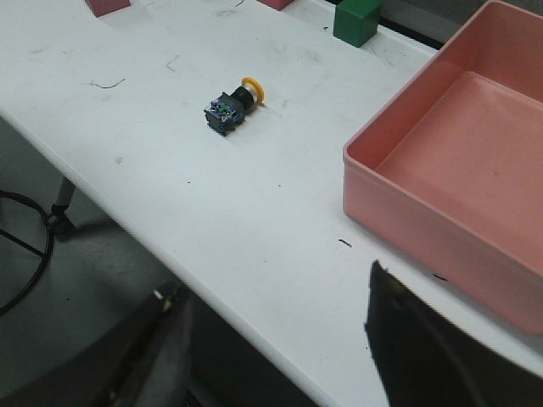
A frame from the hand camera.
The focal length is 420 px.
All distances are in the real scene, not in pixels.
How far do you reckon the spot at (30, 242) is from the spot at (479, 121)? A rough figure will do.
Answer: 129 centimeters or so.
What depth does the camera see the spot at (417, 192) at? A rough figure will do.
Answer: 47 centimeters, roughly.
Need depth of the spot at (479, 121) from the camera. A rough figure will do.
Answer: Its depth is about 52 centimeters.
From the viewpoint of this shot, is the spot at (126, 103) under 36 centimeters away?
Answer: no
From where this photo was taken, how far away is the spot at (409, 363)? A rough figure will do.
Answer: Its depth is about 8 centimeters.
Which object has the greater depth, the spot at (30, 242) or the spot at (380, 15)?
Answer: My answer is the spot at (30, 242).
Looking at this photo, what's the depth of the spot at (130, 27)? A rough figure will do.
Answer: 66 centimeters or so.
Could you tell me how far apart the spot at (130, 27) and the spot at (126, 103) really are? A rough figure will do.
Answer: It comes to 17 centimeters.
